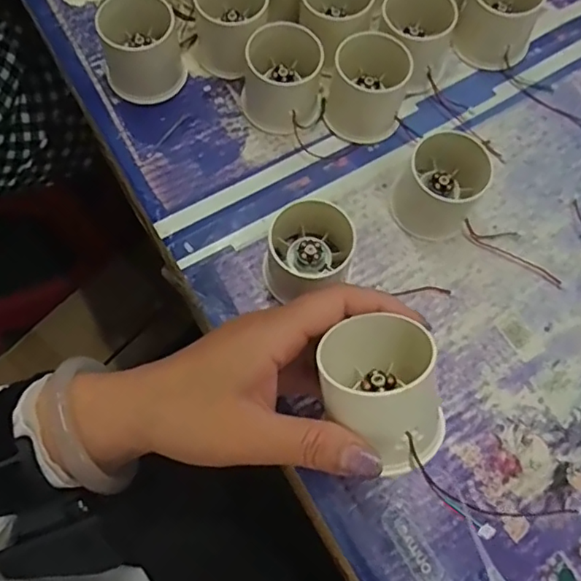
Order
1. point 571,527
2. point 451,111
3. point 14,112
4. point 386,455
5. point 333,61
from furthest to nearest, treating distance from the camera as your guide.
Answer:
point 14,112 → point 451,111 → point 333,61 → point 571,527 → point 386,455

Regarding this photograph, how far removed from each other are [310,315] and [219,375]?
49mm

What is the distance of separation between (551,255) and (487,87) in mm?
136

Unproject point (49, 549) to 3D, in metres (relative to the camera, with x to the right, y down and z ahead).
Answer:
(-0.122, 0.131, 0.287)

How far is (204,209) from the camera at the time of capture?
38.6 cm

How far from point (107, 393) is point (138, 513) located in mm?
154

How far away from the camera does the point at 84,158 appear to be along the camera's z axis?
0.646 m

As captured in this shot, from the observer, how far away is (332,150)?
1.323 ft

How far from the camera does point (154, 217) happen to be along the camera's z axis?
38.1 cm

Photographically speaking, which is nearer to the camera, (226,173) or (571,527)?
(571,527)

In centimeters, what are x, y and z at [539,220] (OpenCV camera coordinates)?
(17.2, -4.9, 39.3)

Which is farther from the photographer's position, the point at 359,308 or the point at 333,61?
the point at 333,61

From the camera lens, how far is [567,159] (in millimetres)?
407

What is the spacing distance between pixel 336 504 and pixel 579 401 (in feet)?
0.539

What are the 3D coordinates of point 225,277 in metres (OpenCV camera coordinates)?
(-0.043, -0.008, 0.370)

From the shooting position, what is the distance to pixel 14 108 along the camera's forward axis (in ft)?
1.856

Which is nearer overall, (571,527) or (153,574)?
(571,527)

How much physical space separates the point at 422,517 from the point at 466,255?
16.9cm

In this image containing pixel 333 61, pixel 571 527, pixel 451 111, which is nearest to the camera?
pixel 571 527

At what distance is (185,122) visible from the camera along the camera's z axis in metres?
0.407

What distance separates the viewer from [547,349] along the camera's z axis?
362 mm

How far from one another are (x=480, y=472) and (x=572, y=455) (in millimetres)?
59

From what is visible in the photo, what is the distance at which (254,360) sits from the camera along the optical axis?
249mm
